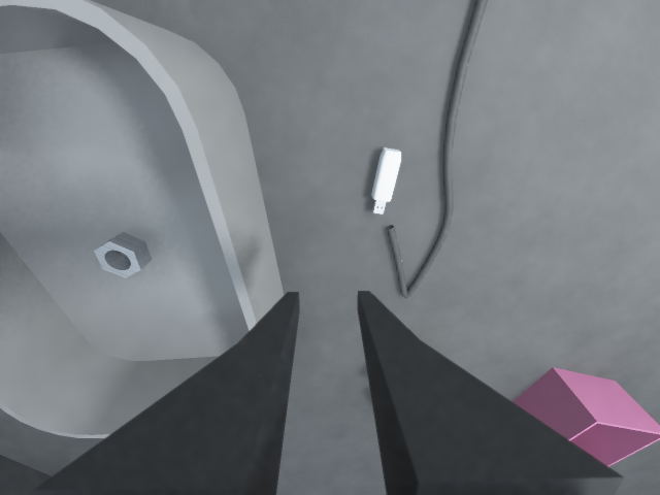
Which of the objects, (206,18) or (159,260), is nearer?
(206,18)

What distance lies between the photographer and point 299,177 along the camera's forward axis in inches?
8.31

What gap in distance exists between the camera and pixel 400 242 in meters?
0.243

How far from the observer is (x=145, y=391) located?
282mm

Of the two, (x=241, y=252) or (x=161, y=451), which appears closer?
(x=161, y=451)

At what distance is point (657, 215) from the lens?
233mm

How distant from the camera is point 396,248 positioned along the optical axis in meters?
0.238

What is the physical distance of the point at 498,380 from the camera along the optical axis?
35.2cm

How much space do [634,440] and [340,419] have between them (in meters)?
0.363

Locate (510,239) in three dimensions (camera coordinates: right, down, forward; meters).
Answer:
(0.165, -0.007, 0.243)

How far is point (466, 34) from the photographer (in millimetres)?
164

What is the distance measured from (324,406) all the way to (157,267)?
288 millimetres

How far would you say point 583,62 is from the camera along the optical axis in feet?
0.576

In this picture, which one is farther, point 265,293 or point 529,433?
point 265,293

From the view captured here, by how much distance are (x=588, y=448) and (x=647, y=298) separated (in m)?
0.236

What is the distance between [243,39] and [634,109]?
0.901 feet

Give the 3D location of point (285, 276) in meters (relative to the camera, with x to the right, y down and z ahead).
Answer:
(-0.044, 0.029, 0.260)
